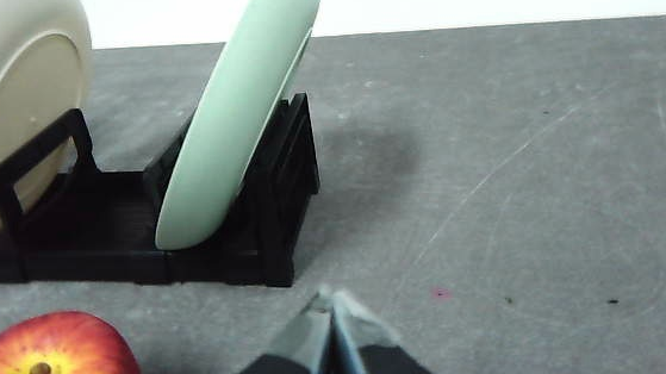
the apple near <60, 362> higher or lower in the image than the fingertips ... lower
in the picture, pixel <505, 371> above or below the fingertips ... below
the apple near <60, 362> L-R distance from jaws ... 10.7cm to the left
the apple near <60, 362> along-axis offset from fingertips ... 6.0cm
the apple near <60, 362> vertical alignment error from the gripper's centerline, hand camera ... 6.3cm down
